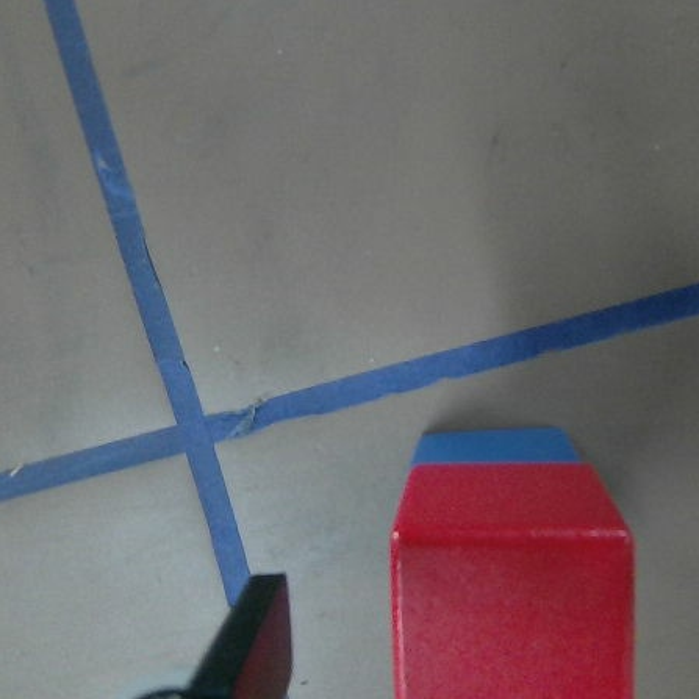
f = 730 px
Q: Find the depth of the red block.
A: approximately 0.145 metres
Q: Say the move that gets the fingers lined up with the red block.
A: right: 0.001 metres / up: 0.013 metres
